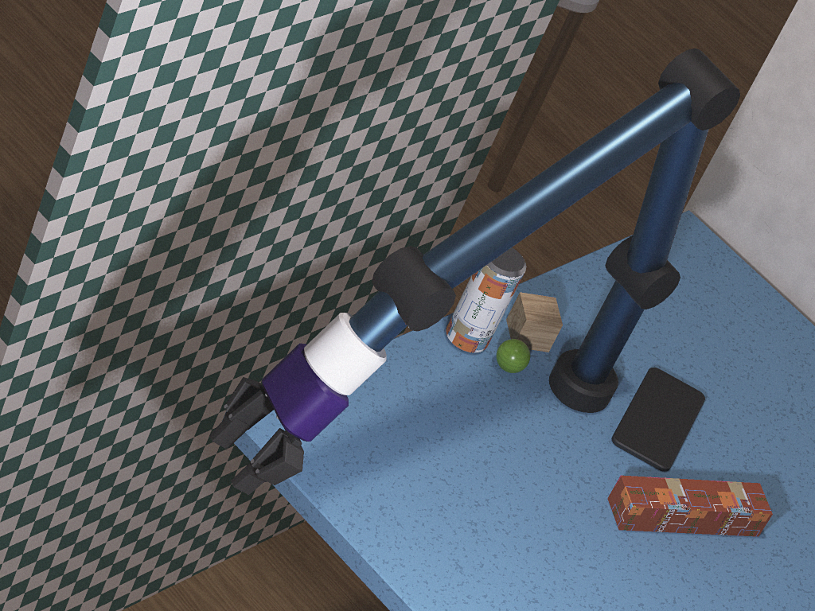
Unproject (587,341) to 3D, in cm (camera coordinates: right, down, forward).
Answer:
(20.7, 4.2, 302.1)

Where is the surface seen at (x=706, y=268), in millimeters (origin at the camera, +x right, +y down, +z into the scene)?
(379, -47, 3336)

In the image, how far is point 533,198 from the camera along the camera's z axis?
8.676ft

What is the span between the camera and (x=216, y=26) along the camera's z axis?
293.2 centimetres

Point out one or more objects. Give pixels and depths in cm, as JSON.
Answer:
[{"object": "block", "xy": [535, 321], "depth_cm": 307.5}, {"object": "can", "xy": [485, 302], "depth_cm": 300.9}]

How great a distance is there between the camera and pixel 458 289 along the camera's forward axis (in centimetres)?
465.7

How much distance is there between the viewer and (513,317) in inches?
122.47

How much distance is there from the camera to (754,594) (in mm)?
2935

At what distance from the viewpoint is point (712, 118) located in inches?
107.00

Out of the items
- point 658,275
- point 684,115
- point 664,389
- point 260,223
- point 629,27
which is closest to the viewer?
point 684,115

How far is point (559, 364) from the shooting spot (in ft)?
10.02

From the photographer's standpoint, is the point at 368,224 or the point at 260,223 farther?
the point at 368,224

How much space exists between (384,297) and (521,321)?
497mm

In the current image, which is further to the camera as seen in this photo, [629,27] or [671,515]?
[629,27]

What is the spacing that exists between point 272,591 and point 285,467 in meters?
1.40

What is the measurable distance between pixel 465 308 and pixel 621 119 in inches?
16.50

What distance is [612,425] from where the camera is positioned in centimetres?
306.0

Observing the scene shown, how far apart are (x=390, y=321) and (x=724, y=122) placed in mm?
2803
